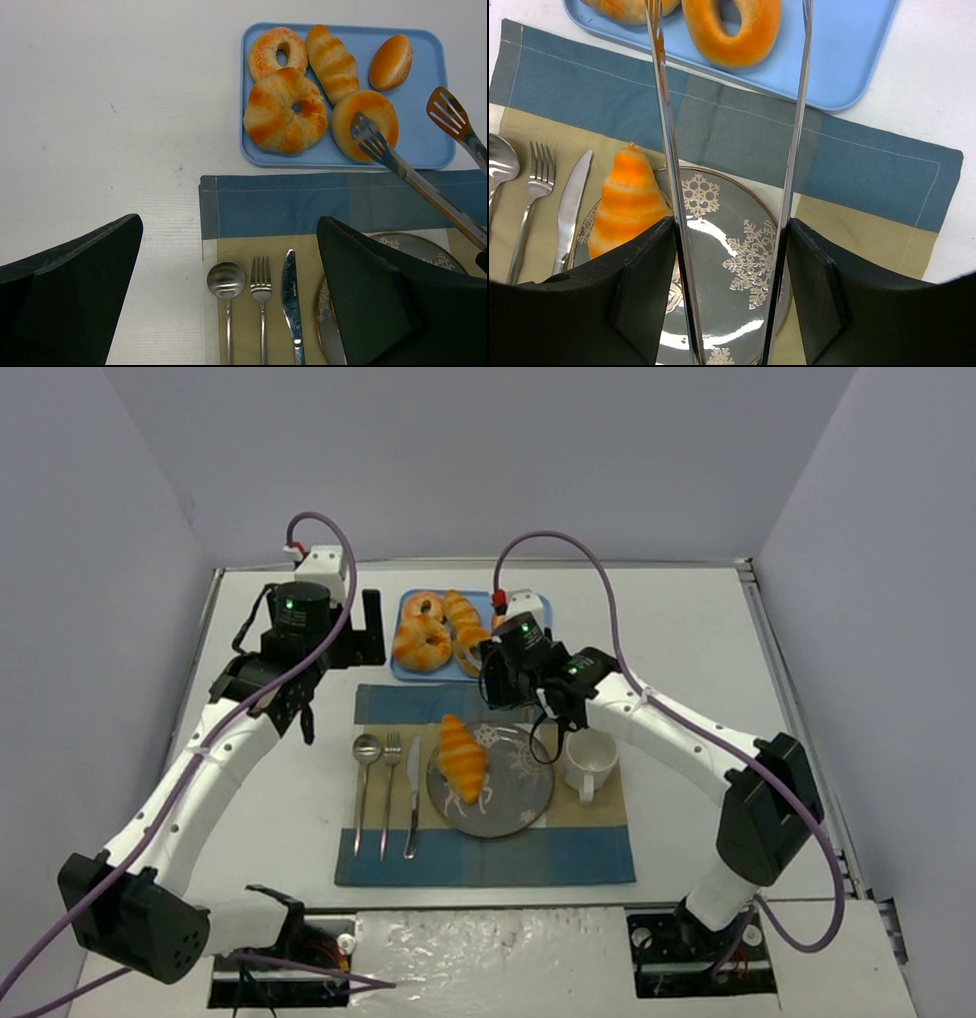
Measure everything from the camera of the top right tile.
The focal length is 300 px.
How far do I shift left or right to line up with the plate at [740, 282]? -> 1.0 centimetres right or so.
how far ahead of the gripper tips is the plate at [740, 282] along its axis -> It's 3.6 centimetres.
